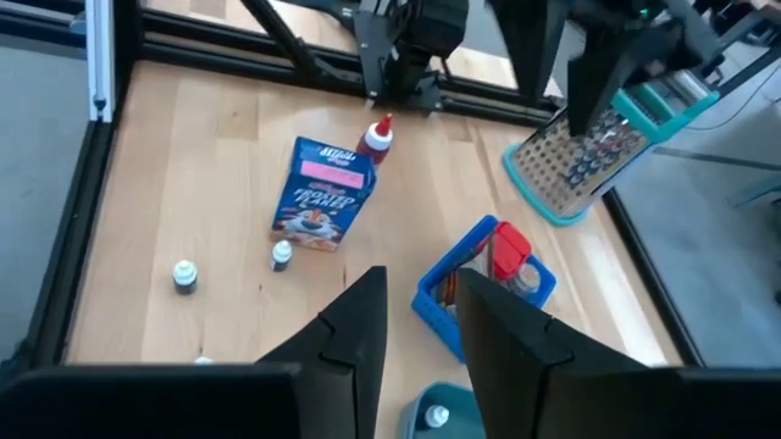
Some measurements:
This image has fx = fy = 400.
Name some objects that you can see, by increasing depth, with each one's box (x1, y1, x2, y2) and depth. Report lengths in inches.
- blue cereal box: [271, 137, 376, 251], 13.8 in
- small dropper bottle: [271, 240, 292, 272], 15.0 in
- teal plastic container: [398, 382, 486, 439], 15.4 in
- blue plastic basket: [411, 215, 556, 362], 16.0 in
- red plastic lid: [375, 113, 393, 137], 16.7 in
- red-capped sauce bottle: [356, 113, 393, 166], 16.8 in
- red plastic lid: [493, 221, 532, 280], 16.8 in

